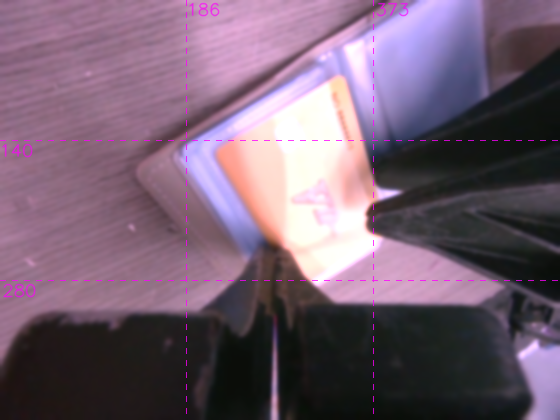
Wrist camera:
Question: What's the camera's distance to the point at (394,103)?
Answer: 14.3 centimetres

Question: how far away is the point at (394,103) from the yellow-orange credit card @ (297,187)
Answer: 5.5 centimetres

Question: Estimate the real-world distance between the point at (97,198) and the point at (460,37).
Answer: 15.9 centimetres

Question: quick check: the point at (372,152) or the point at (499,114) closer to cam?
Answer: the point at (499,114)

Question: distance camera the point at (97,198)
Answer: 11.8 centimetres

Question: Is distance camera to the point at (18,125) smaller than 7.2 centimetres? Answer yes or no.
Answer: no

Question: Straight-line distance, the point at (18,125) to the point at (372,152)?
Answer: 12.7 centimetres

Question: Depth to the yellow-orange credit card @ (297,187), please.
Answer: 13.7 centimetres

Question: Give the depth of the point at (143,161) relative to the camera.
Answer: 11.9 centimetres

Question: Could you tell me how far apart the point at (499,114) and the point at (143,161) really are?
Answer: 12.9 centimetres

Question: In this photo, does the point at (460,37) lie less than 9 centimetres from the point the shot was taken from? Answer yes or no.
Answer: no

